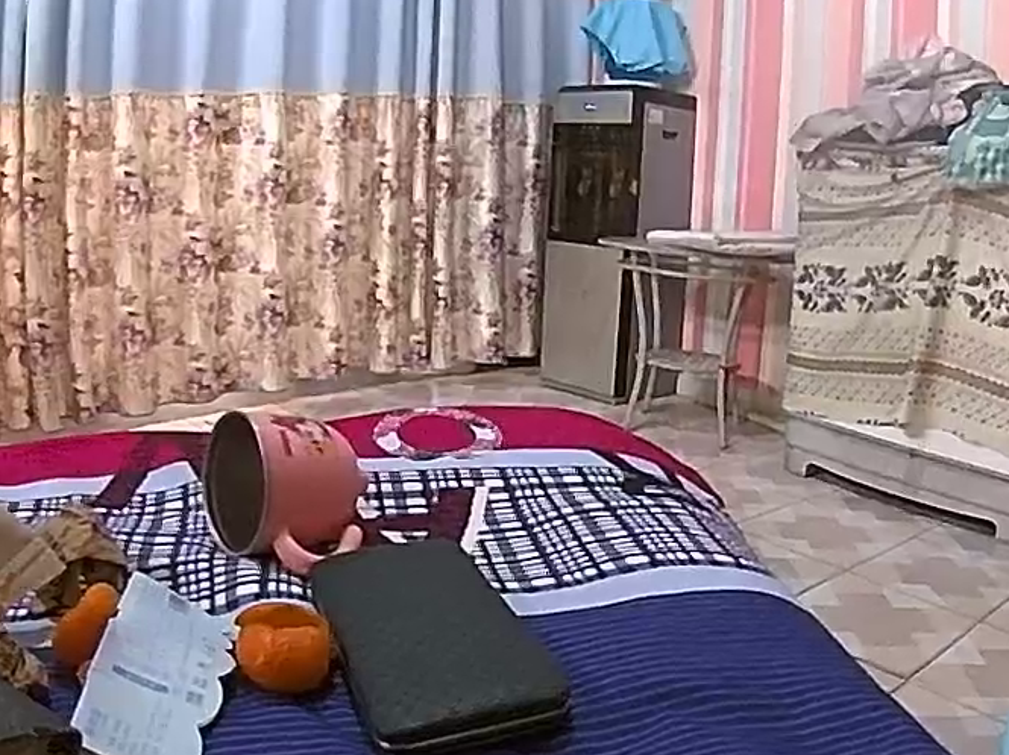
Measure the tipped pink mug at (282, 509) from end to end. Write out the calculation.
Actual size ≈ 7.8 cm
Edge pixels: (270, 561), (306, 418)
Size in the image = √((306 − 270)² + (561 − 418)²) = 147 px
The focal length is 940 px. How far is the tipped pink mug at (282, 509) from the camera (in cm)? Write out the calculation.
Distance from the camera = focal length × actual size / size in the image = 940 × 7.8 / 147 = 49.9 cm
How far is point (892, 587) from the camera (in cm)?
172.1
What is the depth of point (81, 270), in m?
2.258
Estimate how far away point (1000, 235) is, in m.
1.805
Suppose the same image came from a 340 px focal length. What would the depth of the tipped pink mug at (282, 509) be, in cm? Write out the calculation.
Distance from the camera = focal length × actual size / size in the image = 340 × 7.8 / 147 = 18.0 cm
